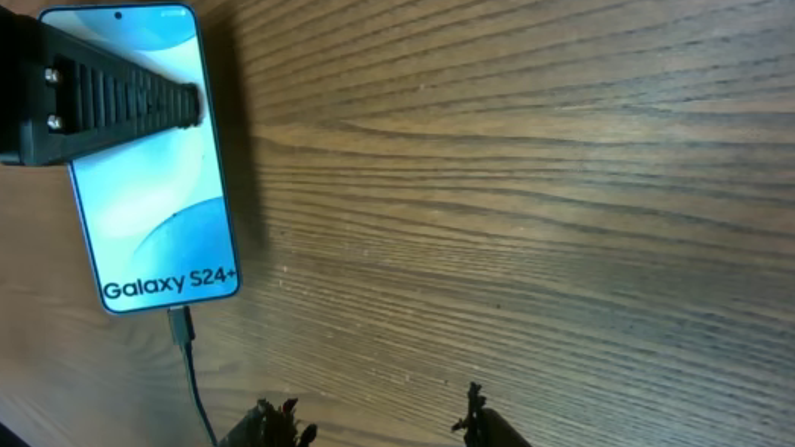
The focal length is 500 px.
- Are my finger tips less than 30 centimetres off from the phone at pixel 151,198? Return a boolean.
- True
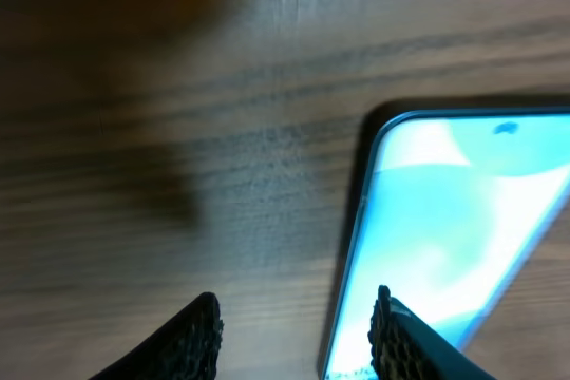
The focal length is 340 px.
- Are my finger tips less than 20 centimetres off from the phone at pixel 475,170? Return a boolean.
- True
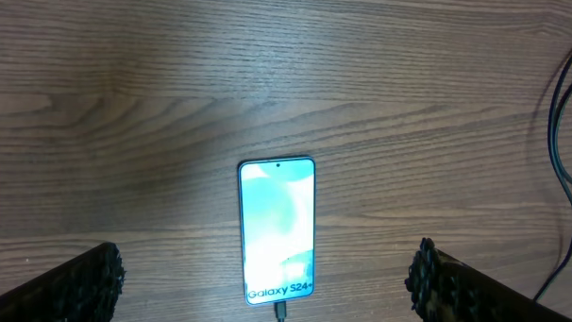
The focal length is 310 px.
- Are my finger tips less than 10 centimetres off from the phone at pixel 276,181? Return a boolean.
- False
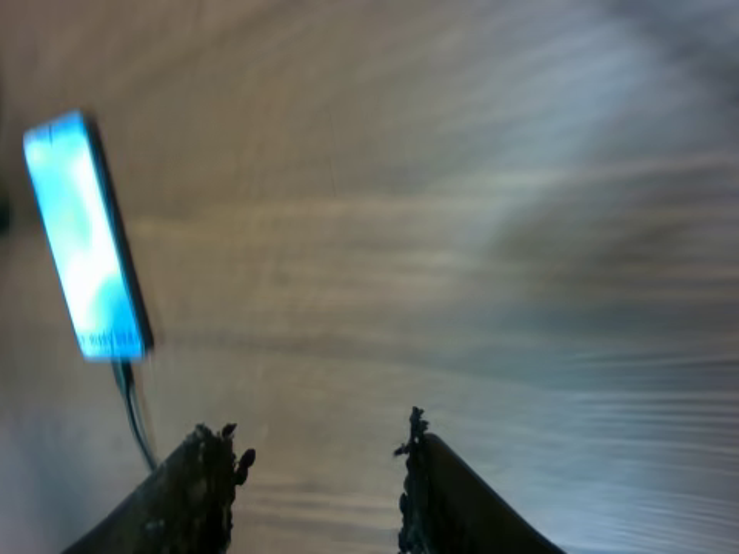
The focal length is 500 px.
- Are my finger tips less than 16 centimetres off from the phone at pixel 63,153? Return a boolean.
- False
